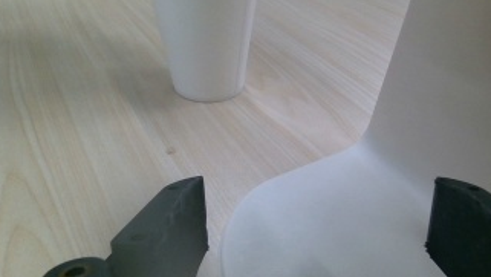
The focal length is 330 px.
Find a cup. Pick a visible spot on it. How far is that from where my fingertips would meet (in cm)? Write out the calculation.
Where the fingertips would meet: at (314, 196), depth ≈ 11.2 cm
Cup: at (205, 43), depth ≈ 21.4 cm
Ahead = object depth - fingertip depth = 21.4 - 11.2 = 10.2 cm
Right of the fingertips ≈ -6.2 cm
Down from the fingertips ≈ -9.3 cm
Straight-line distance = √(ahead² + right² + down²) = √(10.2² + (-6.2)² + (-9.3)²) = 15.1 cm
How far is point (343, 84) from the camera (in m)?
0.291
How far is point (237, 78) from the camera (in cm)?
24.9
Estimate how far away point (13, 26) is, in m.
0.293
